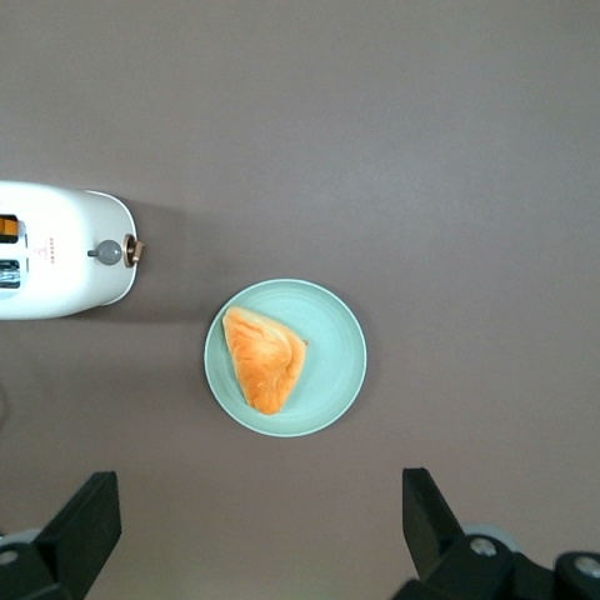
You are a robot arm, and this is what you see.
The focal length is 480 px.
- what sideways move puts the gripper in line with the grey round knob at 108,250?
1) 16.9 cm to the right 2) 16.9 cm to the left
- 2
- Teleop question: on the wrist feed, do I drive up or down to aim at the grey round knob at 108,250?
1) up 2) down
- 1
- Work out how far the grey round knob at 108,250 is from the camera's viewpoint.
1) 45.4 cm 2) 23.1 cm
- 1
